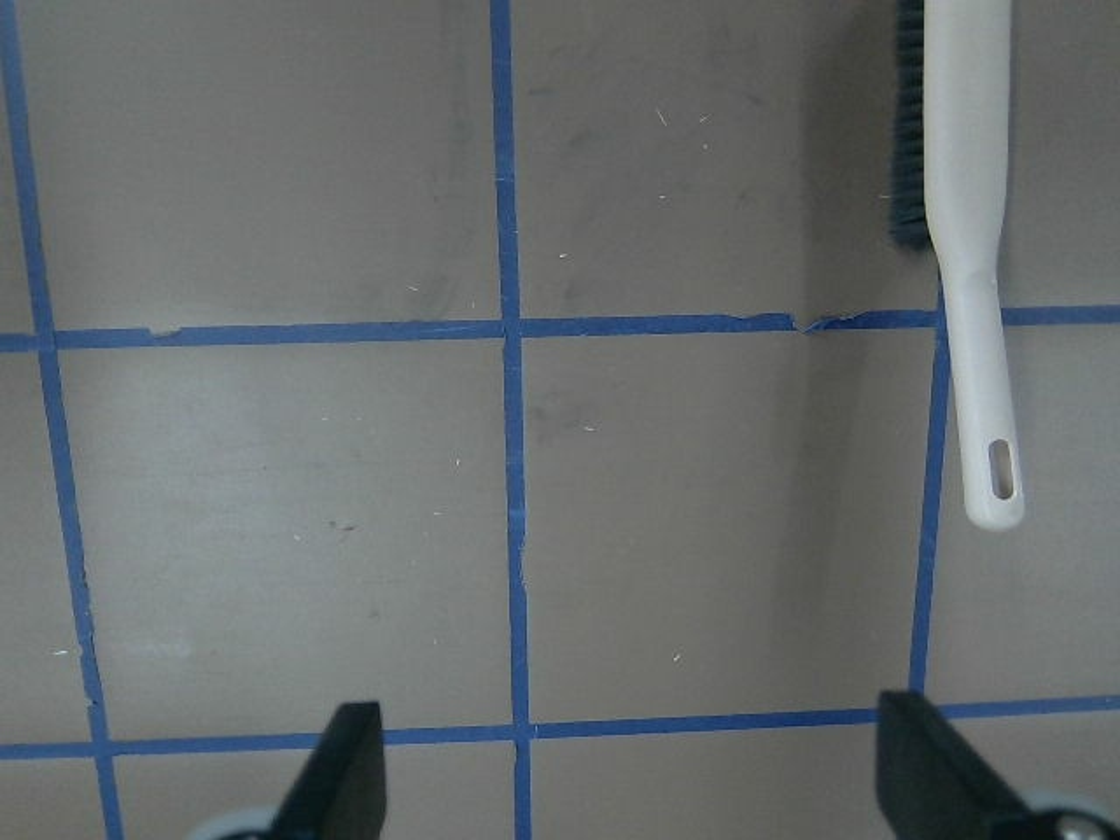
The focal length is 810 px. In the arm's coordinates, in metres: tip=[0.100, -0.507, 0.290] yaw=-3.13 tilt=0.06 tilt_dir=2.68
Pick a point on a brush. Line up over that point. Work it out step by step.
Brush: at (973, 210)
Spot straight below the gripper: (562, 459)
Offset right in the image: about 0.191 m
Offset up in the image: about 0.122 m
Image right, in the arm's axes = (cos(yaw), sin(yaw)) = (cos(-3.13), sin(-3.13)) = (-1.000, -0.012)
Image up, in the arm's axes = (-sin(yaw), cos(yaw)) = (0.012, -1.000)
Move = offset right * image right + offset up * image up = 0.191 * (-1.000, -0.012) + 0.122 * (0.012, -1.000) = (-0.190, -0.124) m
Goal = tip + move = (0.100, -0.507) + (-0.190, -0.124) = (-0.090, -0.631) m
Length of the move = sqrt((-0.190)^2 + (-0.124)^2) = 0.227 m
Lined up before the move (within 0.02 m)? 0.227 >= 0.02, so no
